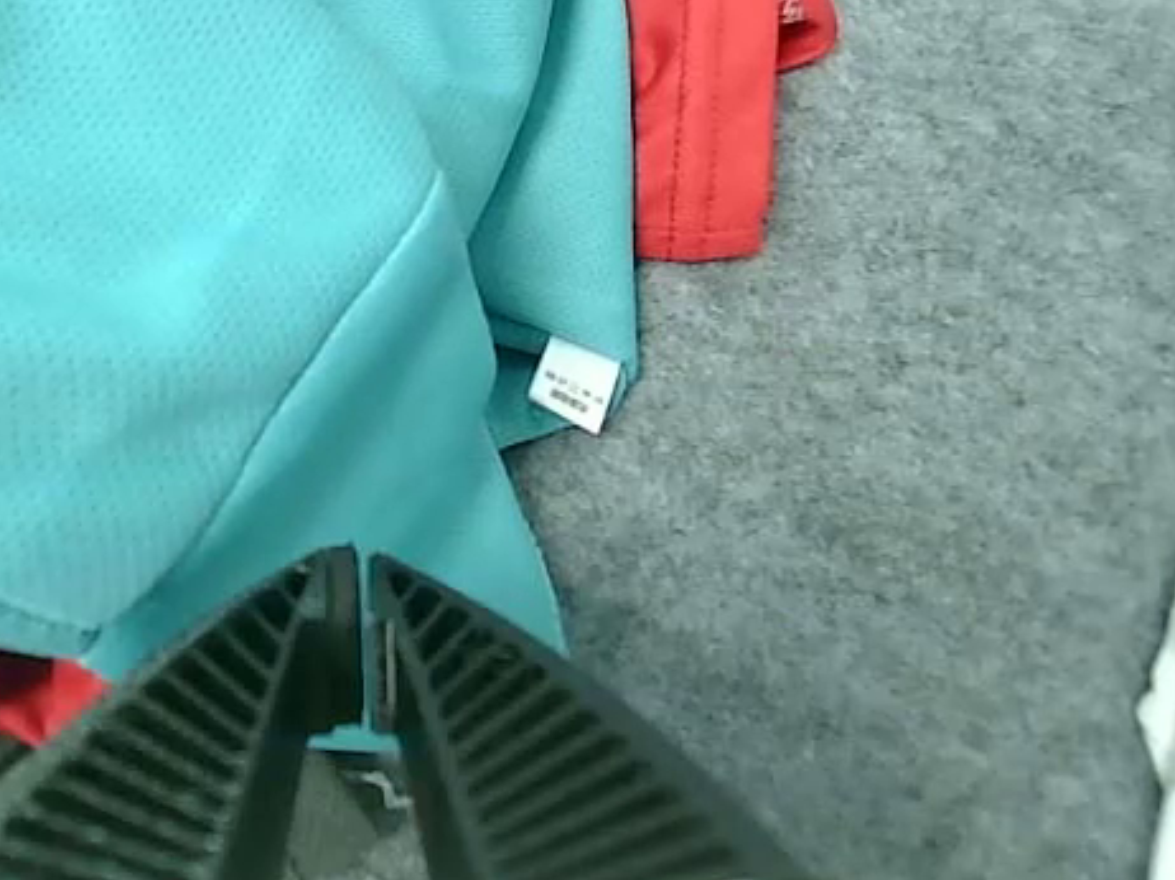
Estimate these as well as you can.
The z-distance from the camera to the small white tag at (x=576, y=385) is 193 millimeters.
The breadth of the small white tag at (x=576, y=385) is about 14 millimeters.
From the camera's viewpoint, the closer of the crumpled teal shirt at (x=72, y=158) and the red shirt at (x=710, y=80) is the crumpled teal shirt.
